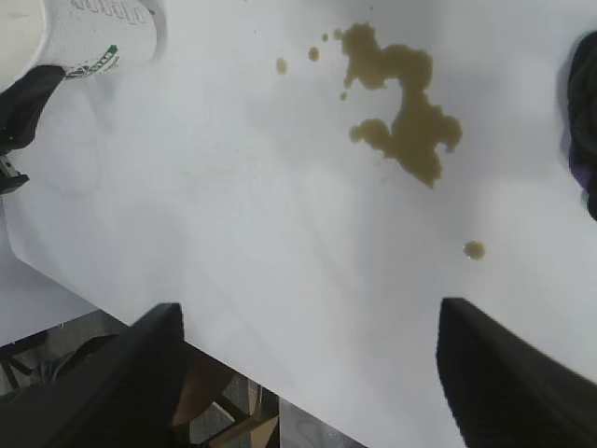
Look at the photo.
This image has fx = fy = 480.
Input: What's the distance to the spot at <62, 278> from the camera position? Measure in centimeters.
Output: 65.0cm.
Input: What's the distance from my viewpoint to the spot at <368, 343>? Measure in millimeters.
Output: 340mm.
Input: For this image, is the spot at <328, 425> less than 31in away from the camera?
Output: Yes.
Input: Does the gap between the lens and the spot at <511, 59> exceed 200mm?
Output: Yes.
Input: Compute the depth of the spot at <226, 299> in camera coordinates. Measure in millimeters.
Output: 428mm.
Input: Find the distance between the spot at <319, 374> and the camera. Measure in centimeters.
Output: 37.2cm.
